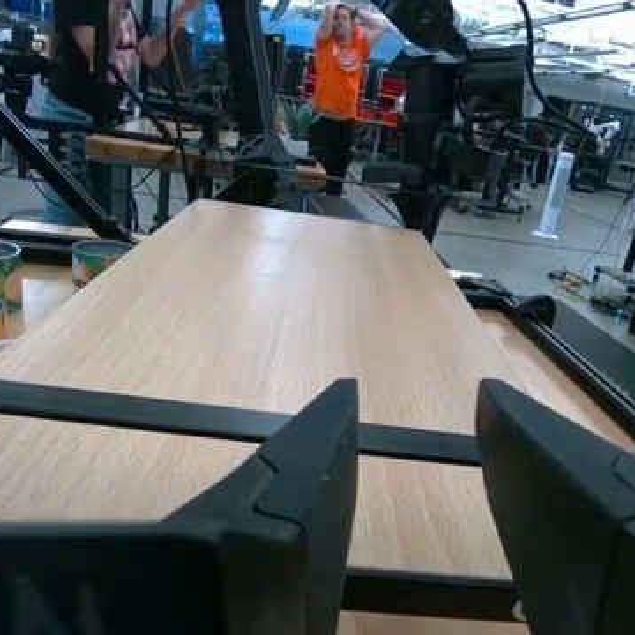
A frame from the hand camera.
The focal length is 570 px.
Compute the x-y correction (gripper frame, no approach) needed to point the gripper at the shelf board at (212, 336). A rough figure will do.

You'd move 76 millimeters to the left and 35 millimeters down.

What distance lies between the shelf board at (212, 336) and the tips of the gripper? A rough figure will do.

About 151 millimeters from the shelf board at (212, 336).

